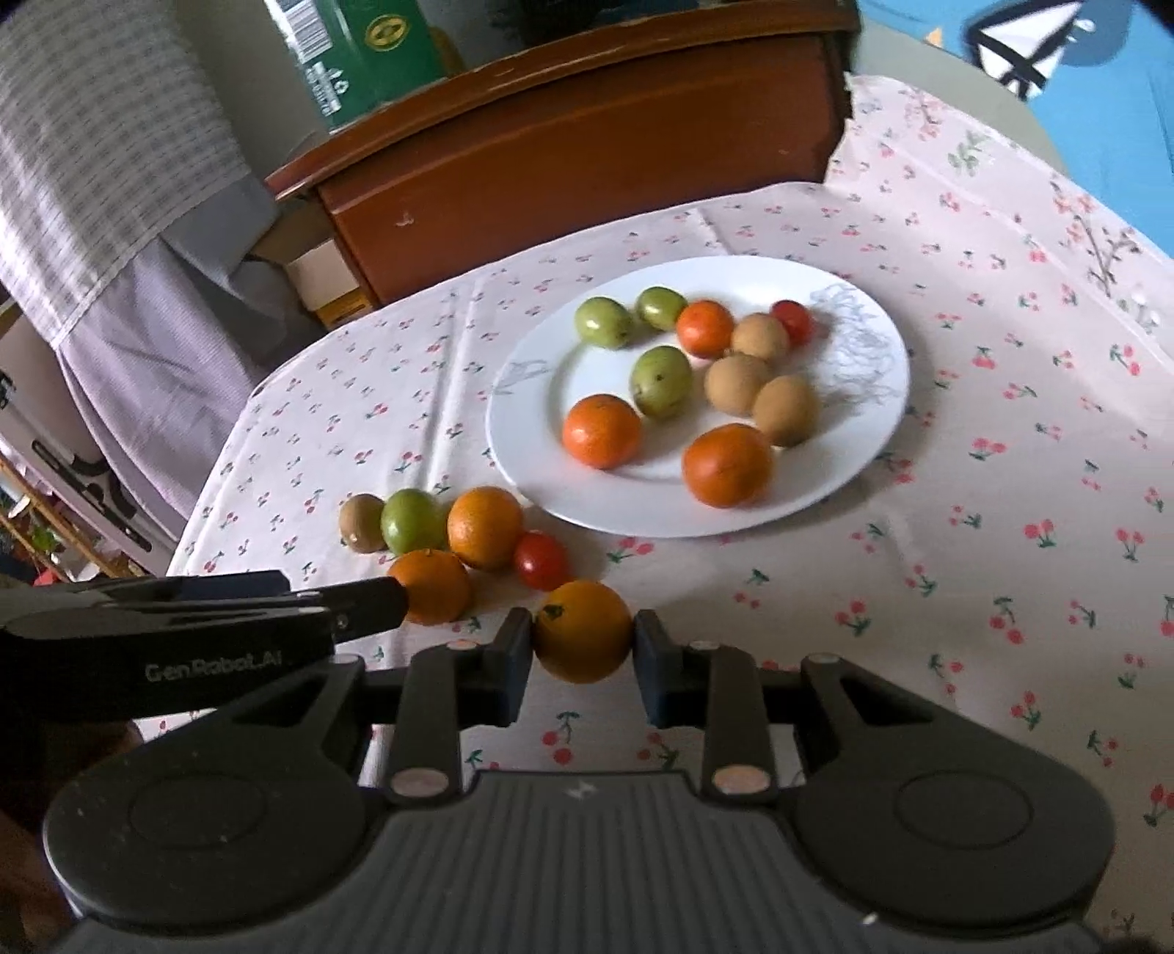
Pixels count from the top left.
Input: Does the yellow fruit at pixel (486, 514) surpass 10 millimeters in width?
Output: yes
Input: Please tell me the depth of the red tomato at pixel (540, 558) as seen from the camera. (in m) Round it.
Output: roughly 0.20 meters
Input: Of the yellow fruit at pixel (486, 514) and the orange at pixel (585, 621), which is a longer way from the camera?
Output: the yellow fruit
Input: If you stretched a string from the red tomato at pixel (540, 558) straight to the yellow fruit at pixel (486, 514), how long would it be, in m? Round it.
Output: roughly 0.03 meters
